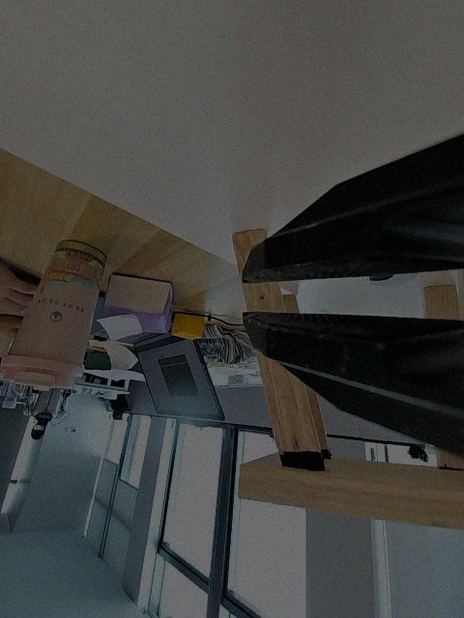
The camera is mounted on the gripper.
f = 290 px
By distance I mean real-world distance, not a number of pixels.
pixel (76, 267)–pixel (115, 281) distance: 0.098m
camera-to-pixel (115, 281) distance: 0.491m
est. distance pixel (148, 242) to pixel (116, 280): 0.140m
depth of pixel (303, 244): 0.066m
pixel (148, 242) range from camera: 0.389m
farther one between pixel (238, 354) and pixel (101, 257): pixel (238, 354)
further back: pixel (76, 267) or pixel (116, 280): pixel (116, 280)
